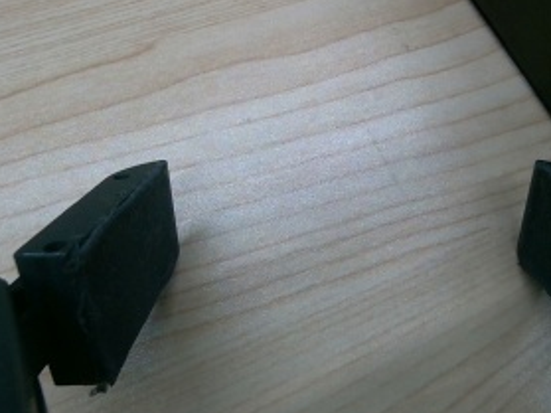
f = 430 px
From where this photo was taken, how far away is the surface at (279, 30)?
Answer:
12.9 centimeters
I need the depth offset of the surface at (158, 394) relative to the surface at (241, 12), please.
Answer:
-3.9 centimeters
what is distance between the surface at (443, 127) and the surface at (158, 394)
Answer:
9.5 centimeters
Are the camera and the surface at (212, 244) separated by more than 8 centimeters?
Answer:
yes
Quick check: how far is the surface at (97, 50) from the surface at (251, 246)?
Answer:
7.7 centimeters
